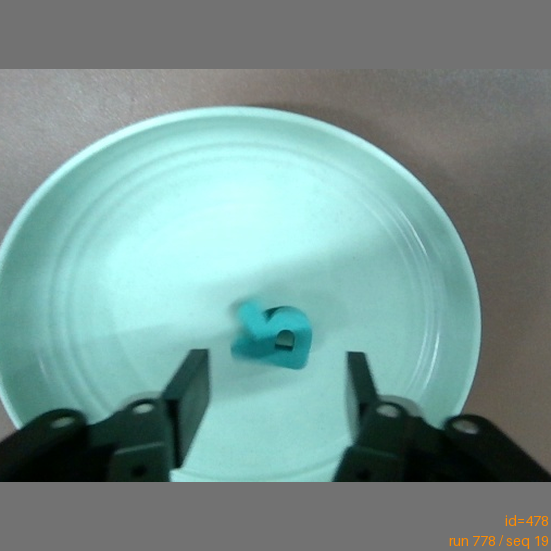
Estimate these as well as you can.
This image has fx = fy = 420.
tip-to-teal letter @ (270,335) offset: Left by 0 centimeters, up by 1 centimeter, forward by 2 centimeters
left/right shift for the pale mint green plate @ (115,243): Left by 7 centimeters
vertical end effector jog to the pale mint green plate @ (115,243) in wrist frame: Up by 5 centimeters
